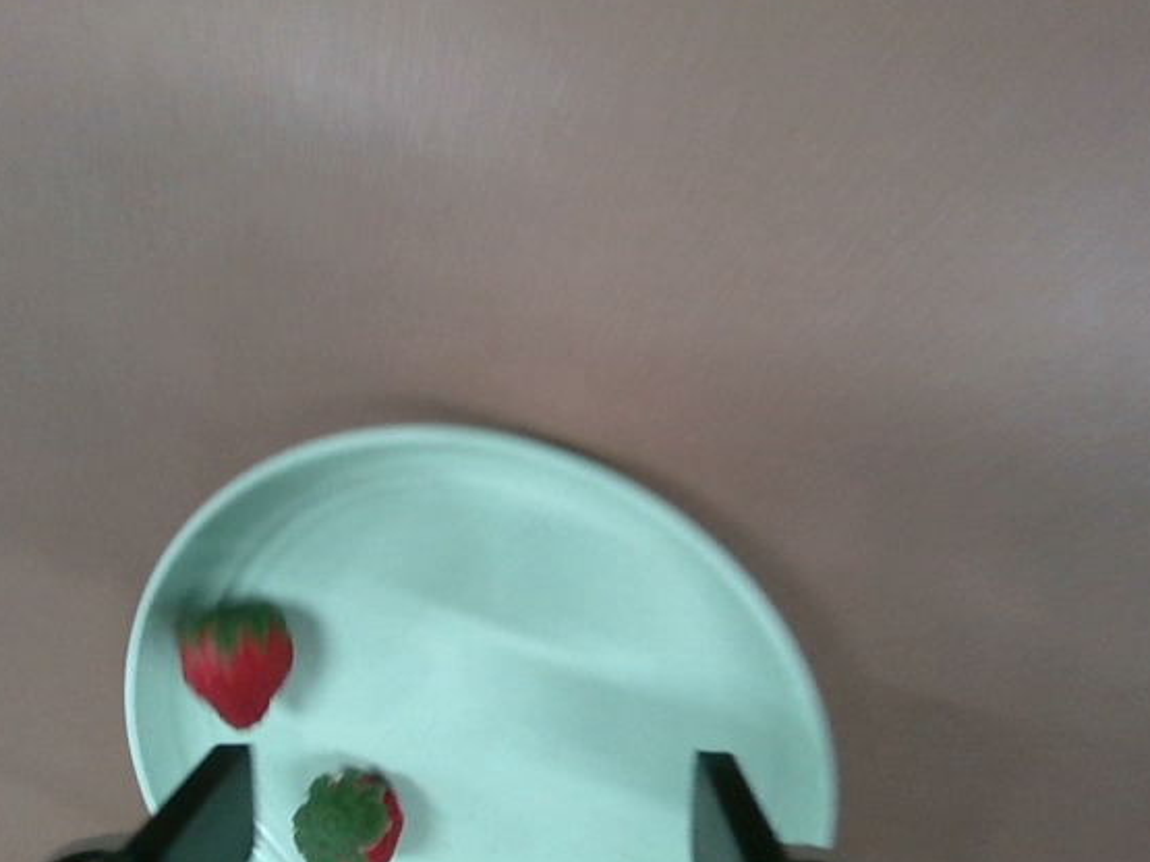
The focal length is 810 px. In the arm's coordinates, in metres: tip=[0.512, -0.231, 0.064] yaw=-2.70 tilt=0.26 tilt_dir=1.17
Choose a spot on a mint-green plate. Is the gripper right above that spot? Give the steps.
Mint-green plate: pixel (525, 639)
Spot straight below the gripper: (534, 657)
Error right in the picture: about -0.003 m
Error up in the picture: about 0.006 m
Picture right, in the arm's axes = (cos(yaw), sin(yaw)) = (cos(-2.70), sin(-2.70)) = (-0.904, -0.427)
Picture up, in the arm's axes = (-sin(yaw), cos(yaw)) = (0.427, -0.904)
Move = error right * picture right + error up * picture up = -0.003 * (-0.904, -0.427) + 0.006 * (0.427, -0.904) = (0.005, -0.004) m
Target = tip + move = (0.512, -0.231) + (0.005, -0.004) = (0.517, -0.235) m
Distance to move = sqrt(0.005^2 + (-0.004)^2) = 0.006 m
Lined up (within 0.02 m)? 0.006 < 0.02, so yes
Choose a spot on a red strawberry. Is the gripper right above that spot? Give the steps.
Red strawberry: pixel (235, 649)
Spot straight below the gripper: (534, 657)
Error right in the picture: about -0.084 m
Error up in the picture: about 0.003 m
Picture right, in the arm's axes = (cos(yaw), sin(yaw)) = (cos(-2.70), sin(-2.70)) = (-0.904, -0.427)
Picture up, in the arm's axes = (-sin(yaw), cos(yaw)) = (0.427, -0.904)
Move = error right * picture right + error up * picture up = -0.084 * (-0.904, -0.427) + 0.003 * (0.427, -0.904) = (0.077, 0.033) m
Target = tip + move = (0.512, -0.231) + (0.077, 0.033) = (0.589, -0.198) m
Distance to move = sqrt(0.077^2 + 0.033^2) = 0.084 m
Lined up (within 0.02 m)? 0.084 >= 0.02, so no
